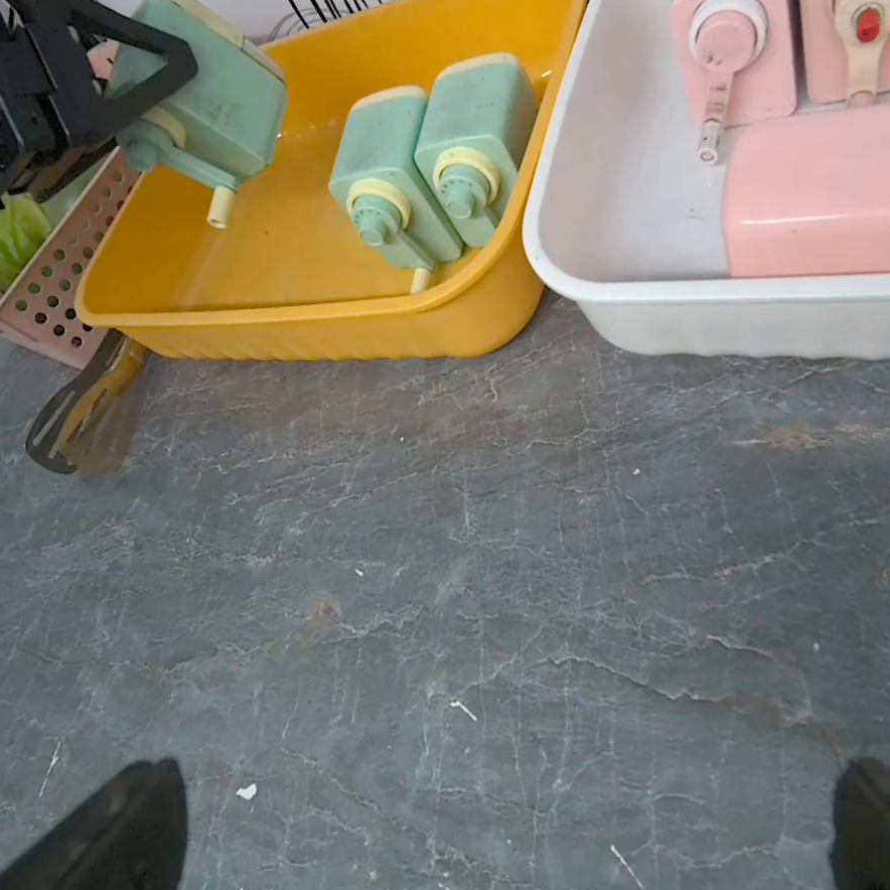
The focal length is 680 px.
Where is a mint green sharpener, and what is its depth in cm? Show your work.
Pixel: (480, 116)
Endpoints: (450, 219), (498, 53)
Apparent size = √((498 - 450)² + (219 - 53)²) = 173 px
True size ≈ 8.7 cm
Depth = focal length × true size / apparent size = 680 × 8.7 / 173 = 34.2 cm
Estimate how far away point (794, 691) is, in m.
0.242
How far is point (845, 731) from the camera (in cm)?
23.0
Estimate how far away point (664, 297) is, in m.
0.256
